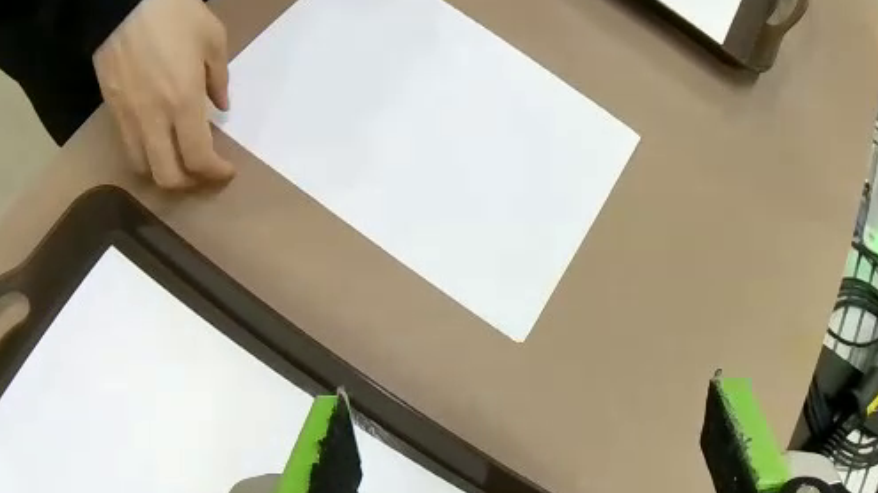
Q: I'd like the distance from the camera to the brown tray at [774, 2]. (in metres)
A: Roughly 0.658 m.
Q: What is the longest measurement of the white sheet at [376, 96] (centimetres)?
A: Roughly 29.9 cm.
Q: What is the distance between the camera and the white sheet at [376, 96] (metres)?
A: Roughly 0.483 m.
